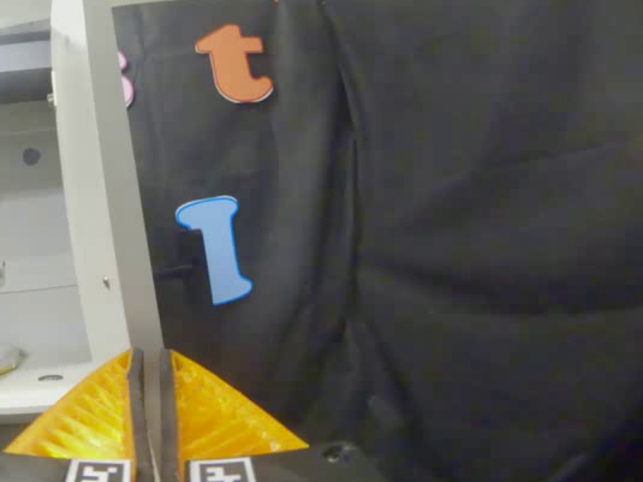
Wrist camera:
Looking through the camera, the surface at (222, 97) is about 34.2 in away.
The camera is separated from the surface at (322, 374) by 41.3 in.
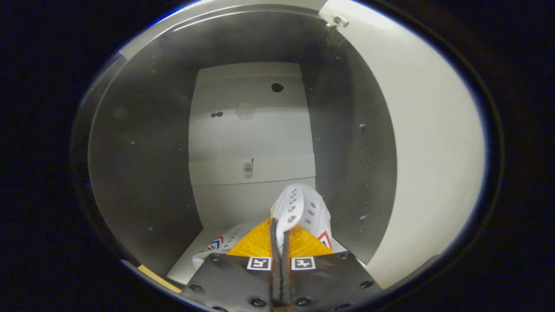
Looking through the camera, the surface at (192, 107) is about 12.7 in away.
The camera is separated from the surface at (219, 185) by 13.3 in.
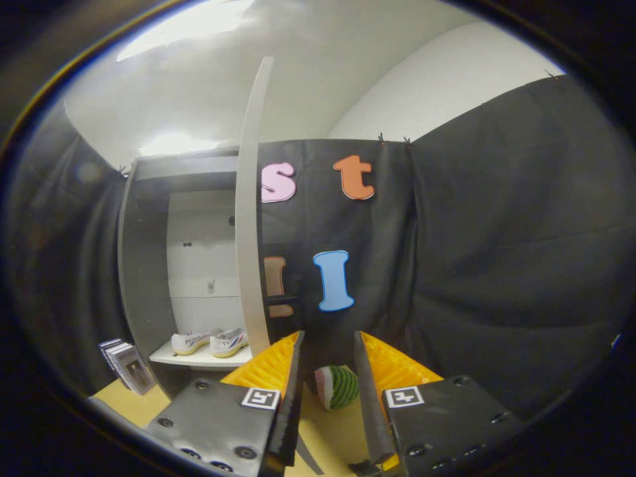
Looking through the camera, the surface at (438, 225) is about 29.9 in away.
The camera is separated from the surface at (313, 268) by 35.2 in.
